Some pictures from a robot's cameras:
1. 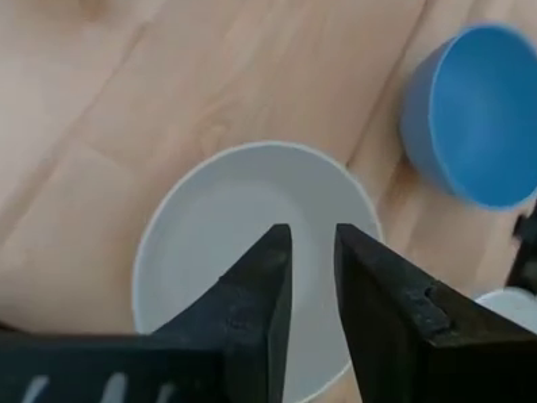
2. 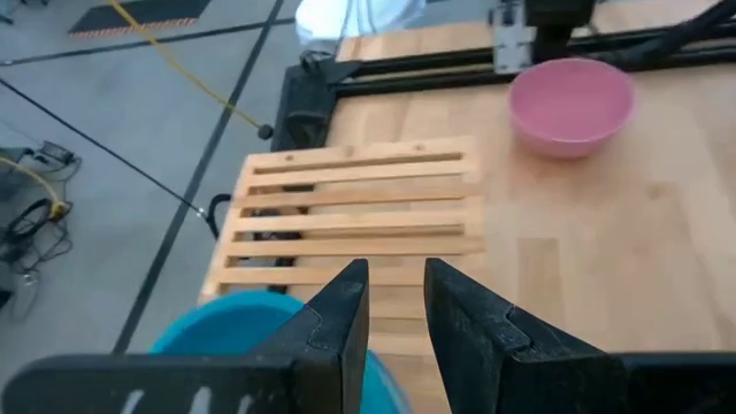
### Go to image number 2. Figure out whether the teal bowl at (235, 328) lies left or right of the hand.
left

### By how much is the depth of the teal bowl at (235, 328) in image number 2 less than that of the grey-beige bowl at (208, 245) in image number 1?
9.4 centimeters

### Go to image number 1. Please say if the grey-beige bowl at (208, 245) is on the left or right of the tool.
left

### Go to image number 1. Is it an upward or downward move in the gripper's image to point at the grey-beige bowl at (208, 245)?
down

